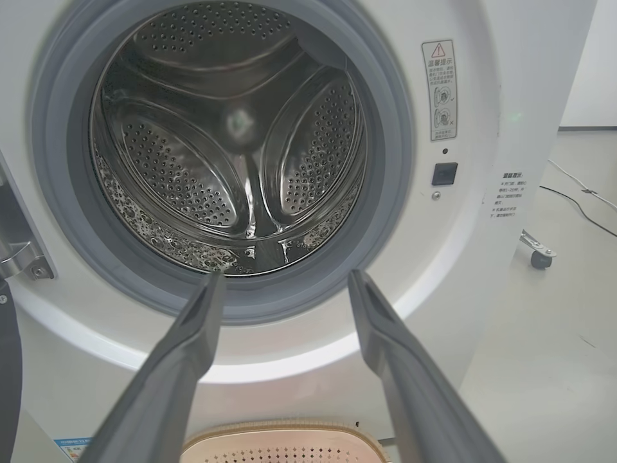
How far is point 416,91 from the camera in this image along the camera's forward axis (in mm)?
268

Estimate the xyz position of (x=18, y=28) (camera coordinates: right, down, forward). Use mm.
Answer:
(-197, -140, 194)

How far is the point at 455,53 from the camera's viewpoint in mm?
257

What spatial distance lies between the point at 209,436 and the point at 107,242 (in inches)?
11.18

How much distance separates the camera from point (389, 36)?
0.807ft

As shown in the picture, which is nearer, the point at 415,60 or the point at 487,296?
the point at 415,60

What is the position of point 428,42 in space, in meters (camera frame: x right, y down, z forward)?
(0.092, -0.145, 0.252)

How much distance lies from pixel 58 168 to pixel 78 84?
0.229 feet

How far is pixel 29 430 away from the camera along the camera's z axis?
37.5 cm

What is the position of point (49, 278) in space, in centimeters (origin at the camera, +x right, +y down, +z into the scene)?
(-25.0, 4.5, 27.7)

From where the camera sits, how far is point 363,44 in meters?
0.243

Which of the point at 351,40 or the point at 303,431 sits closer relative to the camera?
the point at 351,40

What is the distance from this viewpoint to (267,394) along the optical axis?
39.7 centimetres

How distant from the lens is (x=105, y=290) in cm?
30.1

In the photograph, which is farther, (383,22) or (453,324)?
(453,324)

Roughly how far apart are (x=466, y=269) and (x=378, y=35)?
0.244 m

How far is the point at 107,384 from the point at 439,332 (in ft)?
1.328

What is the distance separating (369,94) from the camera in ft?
0.885

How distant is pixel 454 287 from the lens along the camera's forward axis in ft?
1.172

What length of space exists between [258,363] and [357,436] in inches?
6.50

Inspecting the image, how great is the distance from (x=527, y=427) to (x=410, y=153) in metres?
0.701
